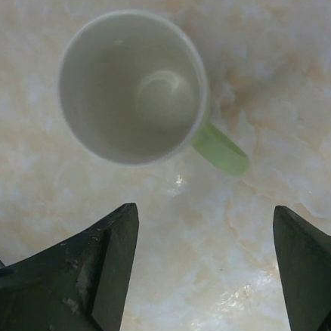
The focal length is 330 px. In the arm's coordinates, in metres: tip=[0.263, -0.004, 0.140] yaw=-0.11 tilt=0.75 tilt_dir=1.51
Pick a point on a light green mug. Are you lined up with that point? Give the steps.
Light green mug: at (134, 84)
Where the gripper would land if it went straight down: (209, 176)
Gap right in the picture ~ -0.061 m
Gap up in the picture ~ 0.076 m
Picture right, in the arm's axes = (cos(yaw), sin(yaw)) = (cos(-0.11), sin(-0.11)) = (0.994, -0.110)
Picture up, in the arm's axes = (-sin(yaw), cos(yaw)) = (0.110, 0.994)
Move = gap right * picture right + gap up * picture up = -0.061 * (0.994, -0.110) + 0.076 * (0.110, 0.994) = (-0.052, 0.082) m
Target = tip + move = (0.263, -0.004) + (-0.052, 0.082) = (0.211, 0.078) m
Length of the move = sqrt((-0.052)**2 + 0.082**2) = 0.097 m
Lined up (within 0.02 m)? 0.097 >= 0.02, so no
